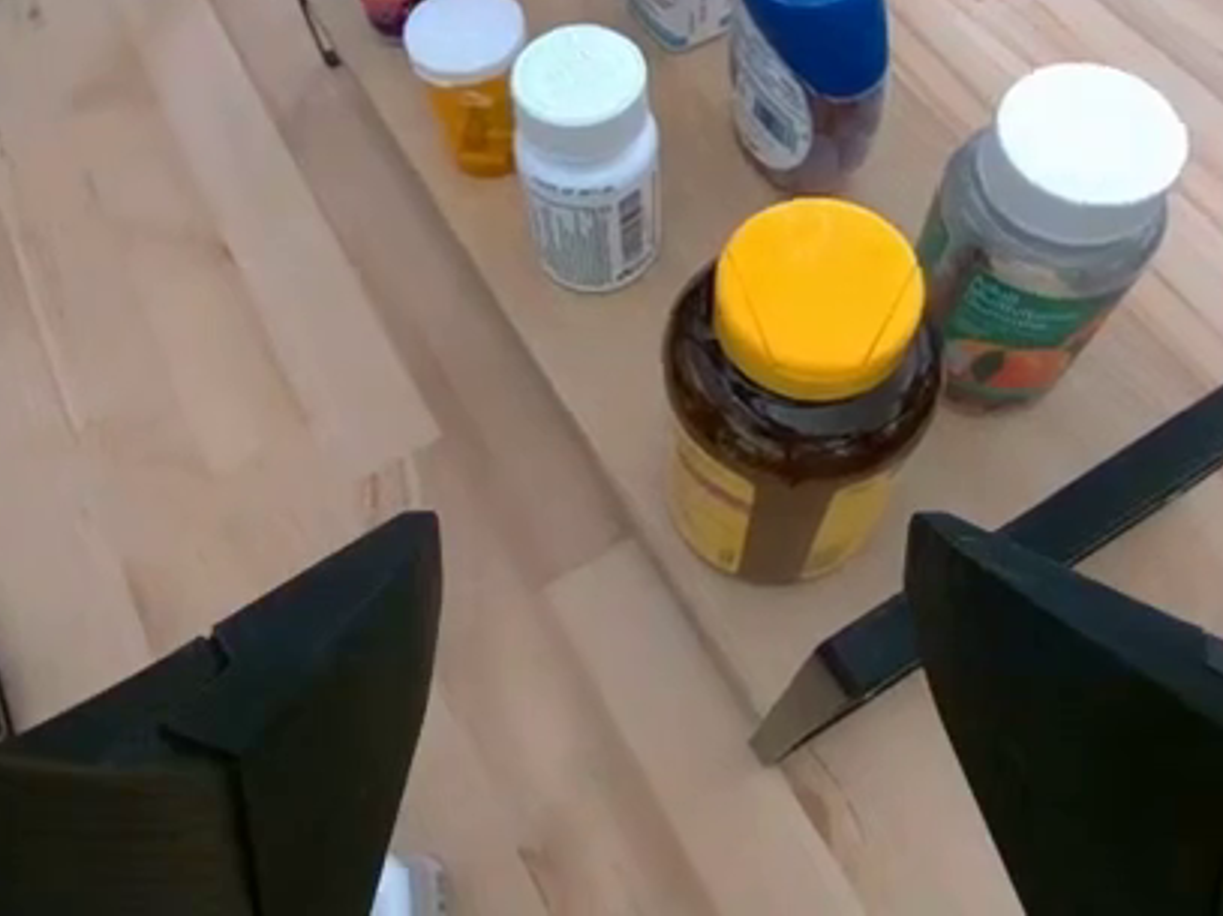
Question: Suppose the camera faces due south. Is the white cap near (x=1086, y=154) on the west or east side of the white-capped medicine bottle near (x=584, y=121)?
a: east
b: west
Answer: b

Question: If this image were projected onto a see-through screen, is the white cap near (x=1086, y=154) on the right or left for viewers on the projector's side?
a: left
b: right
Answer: b

